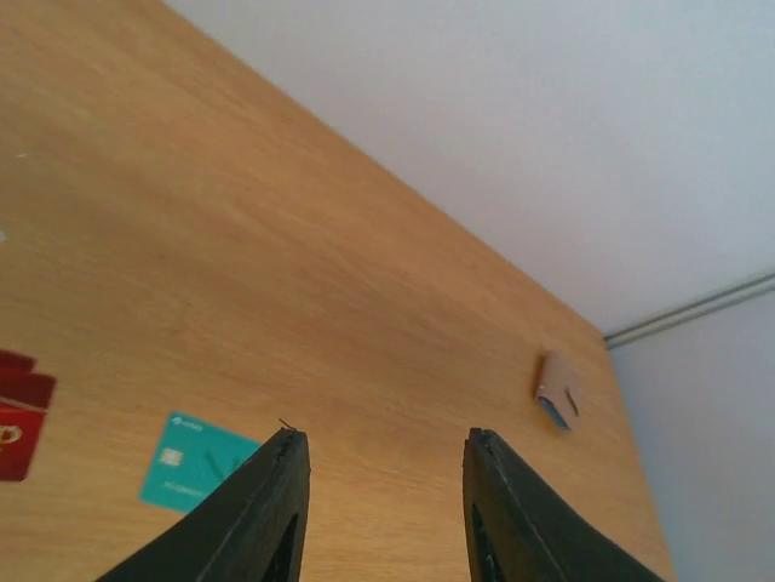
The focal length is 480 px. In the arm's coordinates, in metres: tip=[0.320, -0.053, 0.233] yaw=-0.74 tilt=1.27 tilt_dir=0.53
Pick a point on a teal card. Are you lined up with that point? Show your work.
Teal card: pixel (194, 462)
Where the gripper would land if it went straight down: (52, 577)
Offset right in the picture: about 0.051 m
Offset up in the picture: about 0.066 m
Picture right, in the arm's axes = (cos(yaw), sin(yaw)) = (cos(-0.74), sin(-0.74)) = (0.738, -0.674)
Picture up, in the arm's axes = (-sin(yaw), cos(yaw)) = (0.674, 0.738)
Move = offset right * picture right + offset up * picture up = 0.051 * (0.738, -0.674) + 0.066 * (0.674, 0.738) = (0.082, 0.014) m
New position = tip + move = (0.320, -0.053) + (0.082, 0.014) = (0.402, -0.039) m
Length of the move = sqrt(0.082^2 + 0.014^2) = 0.083 m
Lined up (within 0.02 m)? 0.083 >= 0.02, so no
